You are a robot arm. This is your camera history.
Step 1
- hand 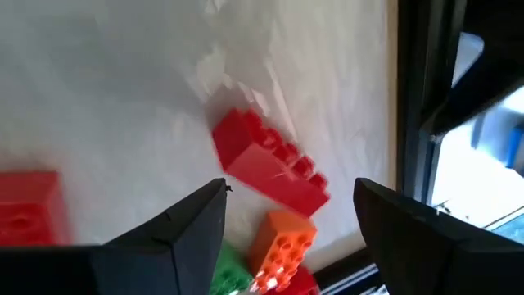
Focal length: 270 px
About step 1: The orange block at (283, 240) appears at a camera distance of 176 millimetres.
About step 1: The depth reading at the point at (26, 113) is 105 millimetres.
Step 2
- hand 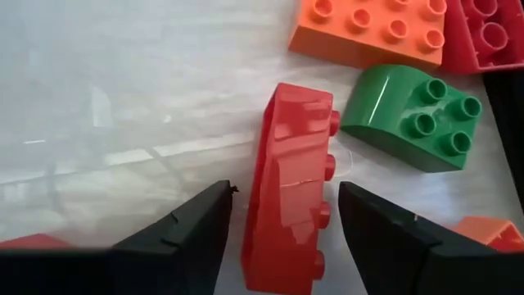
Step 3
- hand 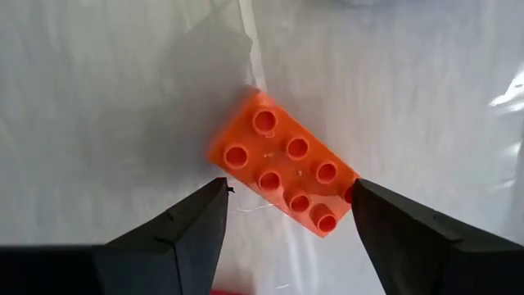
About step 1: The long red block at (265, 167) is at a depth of 117 millimetres.
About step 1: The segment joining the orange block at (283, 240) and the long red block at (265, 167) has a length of 80 millimetres.
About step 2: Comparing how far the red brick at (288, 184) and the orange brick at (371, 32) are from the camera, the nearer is the red brick.
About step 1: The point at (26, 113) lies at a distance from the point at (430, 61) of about 188 millimetres.
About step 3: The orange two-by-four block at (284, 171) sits 99 millimetres from the camera.
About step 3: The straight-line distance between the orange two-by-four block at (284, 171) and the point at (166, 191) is 51 millimetres.
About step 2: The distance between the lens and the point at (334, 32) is 104 millimetres.
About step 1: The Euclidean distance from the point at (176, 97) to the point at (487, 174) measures 295 millimetres.
